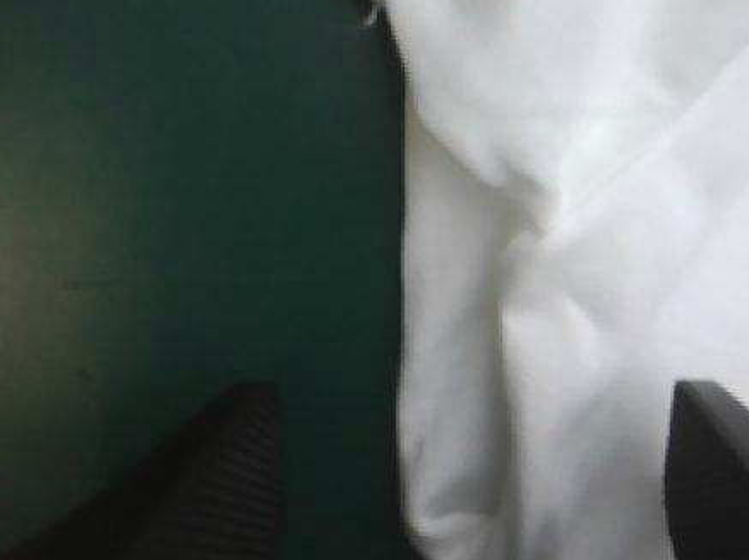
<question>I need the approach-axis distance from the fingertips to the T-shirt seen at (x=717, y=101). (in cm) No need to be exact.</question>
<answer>Close to 2 centimetres.</answer>
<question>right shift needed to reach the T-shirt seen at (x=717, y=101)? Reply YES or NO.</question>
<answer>YES</answer>
